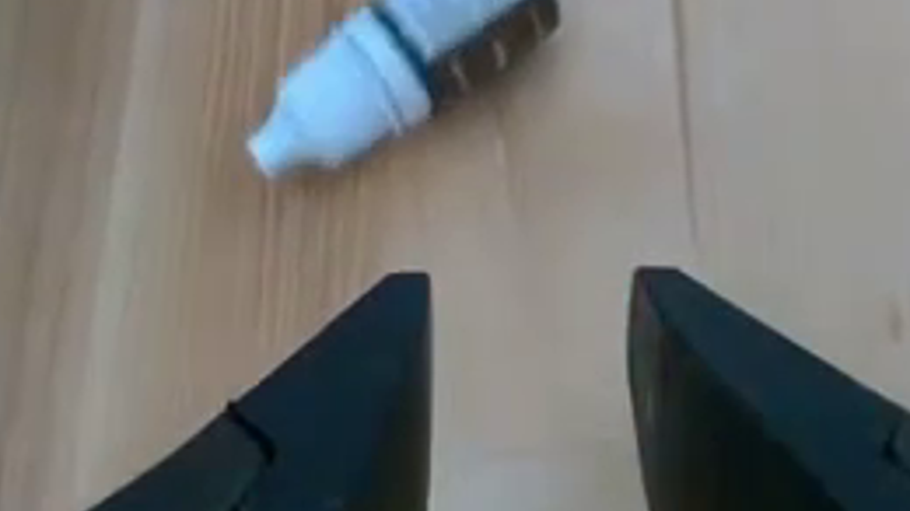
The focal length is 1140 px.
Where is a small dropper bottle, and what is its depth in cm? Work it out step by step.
Pixel: (463, 19)
Opposite edges: (361, 9), (432, 113)
Size in the image = √((432 − 361)² + (113 − 9)²) = 126 px
True size ≈ 1.8 cm
Depth = focal length × true size ÷ size in the image = 1140 × 1.8 ÷ 126 = 16.3 cm
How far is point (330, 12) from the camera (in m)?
0.18
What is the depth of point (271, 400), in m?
0.08
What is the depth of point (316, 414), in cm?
7.4
